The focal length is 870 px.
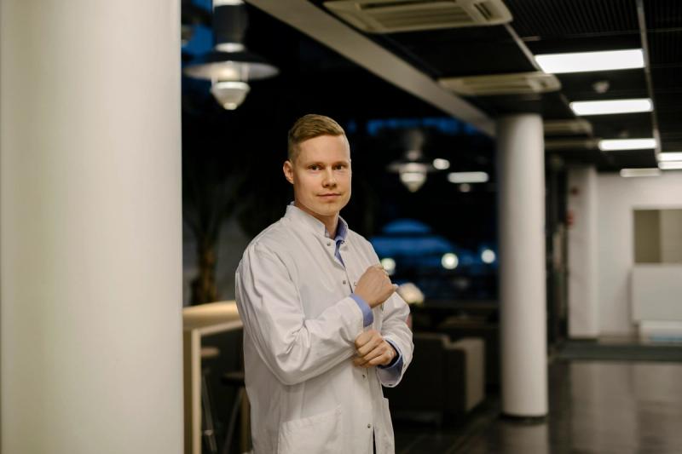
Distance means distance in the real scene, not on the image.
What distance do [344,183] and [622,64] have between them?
13.4 ft

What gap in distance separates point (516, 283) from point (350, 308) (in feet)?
19.8

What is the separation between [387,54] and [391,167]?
23.3 feet

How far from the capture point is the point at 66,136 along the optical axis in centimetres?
199

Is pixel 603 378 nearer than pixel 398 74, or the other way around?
pixel 398 74

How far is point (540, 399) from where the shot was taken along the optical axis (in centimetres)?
791

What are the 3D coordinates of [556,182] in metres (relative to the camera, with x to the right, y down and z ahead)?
(3.37, -0.69, 13.68)

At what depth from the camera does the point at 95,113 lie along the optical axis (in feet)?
6.59

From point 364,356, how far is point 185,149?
649 centimetres

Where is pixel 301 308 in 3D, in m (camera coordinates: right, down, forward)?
(-0.10, 0.20, 2.10)

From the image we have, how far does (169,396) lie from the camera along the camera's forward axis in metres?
2.13

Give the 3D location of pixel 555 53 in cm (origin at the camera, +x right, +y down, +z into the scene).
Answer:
(132, -107, 540)

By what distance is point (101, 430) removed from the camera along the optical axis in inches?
78.5

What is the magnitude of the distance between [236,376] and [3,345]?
12.9ft

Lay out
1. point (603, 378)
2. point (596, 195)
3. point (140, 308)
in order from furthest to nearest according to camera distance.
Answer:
point (596, 195), point (603, 378), point (140, 308)

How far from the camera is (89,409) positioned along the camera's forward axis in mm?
1981

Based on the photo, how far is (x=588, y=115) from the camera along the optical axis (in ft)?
26.2

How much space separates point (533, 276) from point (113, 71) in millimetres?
6338

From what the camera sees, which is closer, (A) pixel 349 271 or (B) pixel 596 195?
(A) pixel 349 271

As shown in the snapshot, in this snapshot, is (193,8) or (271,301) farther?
(193,8)

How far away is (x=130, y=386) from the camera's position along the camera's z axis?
6.64 ft

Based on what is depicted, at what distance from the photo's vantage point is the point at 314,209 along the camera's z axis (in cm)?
223

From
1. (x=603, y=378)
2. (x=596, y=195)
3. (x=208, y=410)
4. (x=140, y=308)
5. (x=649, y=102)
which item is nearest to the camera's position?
(x=140, y=308)
